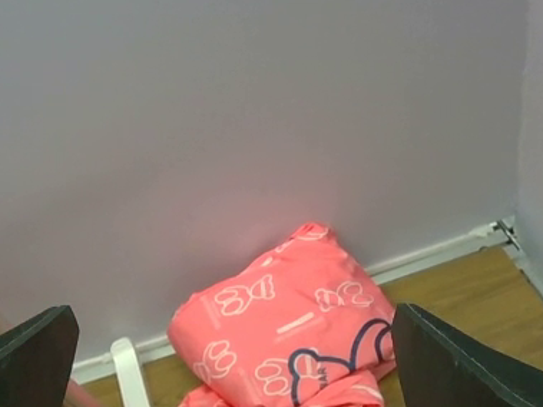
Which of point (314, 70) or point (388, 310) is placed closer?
point (314, 70)

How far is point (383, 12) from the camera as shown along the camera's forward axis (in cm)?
54.0

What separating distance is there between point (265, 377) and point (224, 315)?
8.8 cm

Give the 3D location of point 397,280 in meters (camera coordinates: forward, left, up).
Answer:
(0.703, -0.157, -0.096)

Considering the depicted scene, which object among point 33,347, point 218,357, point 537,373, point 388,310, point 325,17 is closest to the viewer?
point 537,373

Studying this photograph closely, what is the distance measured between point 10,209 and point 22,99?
0.417 feet

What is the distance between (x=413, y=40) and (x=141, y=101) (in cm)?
27.0

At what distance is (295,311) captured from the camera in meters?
0.594

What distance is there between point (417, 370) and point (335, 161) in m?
0.512

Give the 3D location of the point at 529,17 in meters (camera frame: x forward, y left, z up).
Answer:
(0.574, -0.254, 0.182)

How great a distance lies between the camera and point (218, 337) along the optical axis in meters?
0.590

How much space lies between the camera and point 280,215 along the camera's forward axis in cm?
66.0

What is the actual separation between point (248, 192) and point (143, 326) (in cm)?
23.8

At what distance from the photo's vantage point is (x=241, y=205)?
0.638 meters

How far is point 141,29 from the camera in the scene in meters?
0.499

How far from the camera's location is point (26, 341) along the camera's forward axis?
11.5 centimetres

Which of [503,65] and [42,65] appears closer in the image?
[42,65]

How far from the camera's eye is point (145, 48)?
1.670 feet

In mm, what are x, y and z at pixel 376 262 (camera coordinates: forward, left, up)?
(739, -136, -79)

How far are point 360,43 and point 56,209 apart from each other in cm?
35.2

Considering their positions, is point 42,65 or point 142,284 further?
point 142,284

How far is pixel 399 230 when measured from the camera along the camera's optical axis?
0.718 meters

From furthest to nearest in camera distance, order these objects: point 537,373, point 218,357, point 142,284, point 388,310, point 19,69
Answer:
1. point 142,284
2. point 388,310
3. point 218,357
4. point 19,69
5. point 537,373
